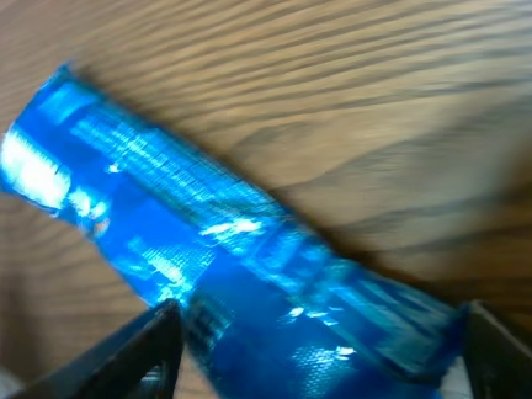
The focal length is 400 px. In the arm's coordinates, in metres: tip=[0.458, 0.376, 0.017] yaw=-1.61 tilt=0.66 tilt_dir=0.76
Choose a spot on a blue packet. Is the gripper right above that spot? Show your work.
Blue packet: at (309, 330)
Where the gripper would land: (320, 322)
Gap right in the picture ≈ 0.000 m
Gap up in the picture ≈ -0.001 m
Picture right, in the arm's axes = (cos(yaw), sin(yaw)) = (cos(-1.61), sin(-1.61)) = (-0.039, -0.999)
Picture up, in the arm's axes = (-sin(yaw), cos(yaw)) = (0.999, -0.039)
Move = gap right × picture right + gap up × picture up = 0.000 × (-0.039, -0.999) + (-0.001) × (0.999, -0.039) = (-0.001, 0.000) m
Target = tip + move = (0.458, 0.376) + (-0.001, 0.000) = (0.457, 0.376) m
Distance to move = √((-0.001)² + 0.000²) = 0.001 m
Lined up (within 0.02 m)? 0.001 < 0.02, so yes
